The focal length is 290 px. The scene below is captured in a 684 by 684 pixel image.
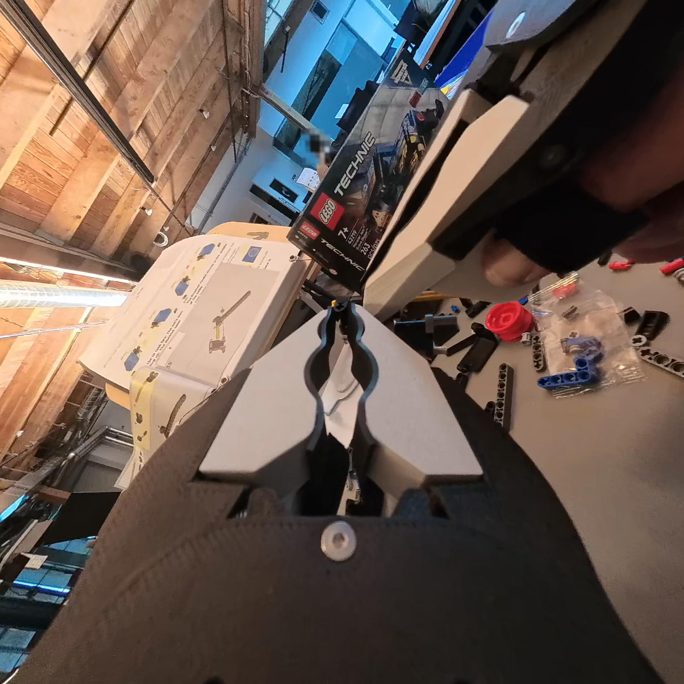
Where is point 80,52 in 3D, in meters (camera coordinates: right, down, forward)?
(-2.313, -2.559, 2.537)

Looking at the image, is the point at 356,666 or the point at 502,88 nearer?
the point at 356,666

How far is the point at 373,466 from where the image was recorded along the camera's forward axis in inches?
2.77

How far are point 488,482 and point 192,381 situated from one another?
1.208 feet

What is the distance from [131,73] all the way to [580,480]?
554.9 cm

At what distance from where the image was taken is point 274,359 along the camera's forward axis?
9.8 cm

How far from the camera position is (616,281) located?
19.7 cm

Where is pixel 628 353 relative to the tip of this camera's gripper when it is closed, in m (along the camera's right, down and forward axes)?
(0.168, 0.022, 0.017)

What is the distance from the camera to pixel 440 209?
0.305ft

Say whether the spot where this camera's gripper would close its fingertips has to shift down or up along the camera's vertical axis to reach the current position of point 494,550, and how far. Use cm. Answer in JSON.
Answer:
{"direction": "down", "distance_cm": 5.0}

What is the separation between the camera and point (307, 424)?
2.95 inches

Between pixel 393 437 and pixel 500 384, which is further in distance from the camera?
pixel 500 384

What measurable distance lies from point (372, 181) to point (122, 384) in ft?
1.396

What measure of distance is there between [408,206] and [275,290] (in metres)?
0.280

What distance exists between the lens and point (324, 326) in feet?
0.385

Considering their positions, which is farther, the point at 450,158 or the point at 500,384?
the point at 500,384

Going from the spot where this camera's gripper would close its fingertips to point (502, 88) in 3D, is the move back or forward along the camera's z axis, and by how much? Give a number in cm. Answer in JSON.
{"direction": "back", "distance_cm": 5.0}

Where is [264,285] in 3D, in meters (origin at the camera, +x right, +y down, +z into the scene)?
(-0.111, -0.081, 0.408)

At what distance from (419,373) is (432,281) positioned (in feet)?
0.126

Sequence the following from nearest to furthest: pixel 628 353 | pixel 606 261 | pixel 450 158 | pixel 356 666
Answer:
1. pixel 356 666
2. pixel 450 158
3. pixel 628 353
4. pixel 606 261

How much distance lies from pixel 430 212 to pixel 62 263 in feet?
15.034

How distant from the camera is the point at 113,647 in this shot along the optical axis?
3.9cm

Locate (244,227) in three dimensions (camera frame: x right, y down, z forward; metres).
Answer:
(-0.169, -0.198, 0.496)

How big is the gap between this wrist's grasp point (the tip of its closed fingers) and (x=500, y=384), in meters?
0.152

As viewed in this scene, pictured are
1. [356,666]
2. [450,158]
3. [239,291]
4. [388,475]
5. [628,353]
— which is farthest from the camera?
[239,291]

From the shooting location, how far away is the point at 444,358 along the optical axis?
0.306 meters

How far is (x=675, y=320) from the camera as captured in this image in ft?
0.524
